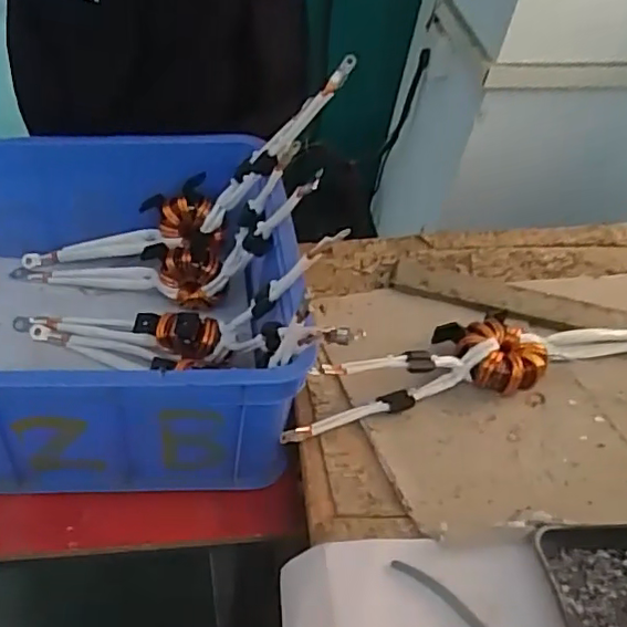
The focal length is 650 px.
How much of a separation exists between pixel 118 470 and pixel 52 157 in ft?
1.444

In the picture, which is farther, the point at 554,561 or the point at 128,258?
the point at 128,258

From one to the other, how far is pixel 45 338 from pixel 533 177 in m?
1.263

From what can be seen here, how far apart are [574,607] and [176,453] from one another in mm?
394

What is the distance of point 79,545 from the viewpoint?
642 millimetres

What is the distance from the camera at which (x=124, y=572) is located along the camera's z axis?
1064 mm

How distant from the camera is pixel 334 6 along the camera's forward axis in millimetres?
1583

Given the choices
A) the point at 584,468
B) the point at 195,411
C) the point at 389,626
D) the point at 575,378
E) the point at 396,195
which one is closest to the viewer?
the point at 389,626

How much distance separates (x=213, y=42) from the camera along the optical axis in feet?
4.088

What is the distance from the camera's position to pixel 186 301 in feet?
2.962

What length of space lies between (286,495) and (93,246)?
1.578 feet

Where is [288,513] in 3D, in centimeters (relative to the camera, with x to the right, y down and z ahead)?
(-3.4, 22.4, 70.7)

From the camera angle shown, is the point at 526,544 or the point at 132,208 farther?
the point at 132,208

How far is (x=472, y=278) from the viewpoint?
3.183 ft

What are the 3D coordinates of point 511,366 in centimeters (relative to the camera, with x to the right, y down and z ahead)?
(21.5, 6.7, 79.7)

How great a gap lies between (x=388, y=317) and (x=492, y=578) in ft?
1.246

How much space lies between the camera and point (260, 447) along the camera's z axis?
69.6cm

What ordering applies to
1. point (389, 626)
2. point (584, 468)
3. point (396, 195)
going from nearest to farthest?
1. point (389, 626)
2. point (584, 468)
3. point (396, 195)

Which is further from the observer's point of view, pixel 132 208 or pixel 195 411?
pixel 132 208

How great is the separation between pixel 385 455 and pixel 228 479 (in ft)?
0.578

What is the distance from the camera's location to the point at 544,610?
0.587 m

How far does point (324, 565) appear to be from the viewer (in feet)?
1.953

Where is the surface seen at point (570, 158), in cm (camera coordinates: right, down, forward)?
(55.3, -33.8, 165.0)
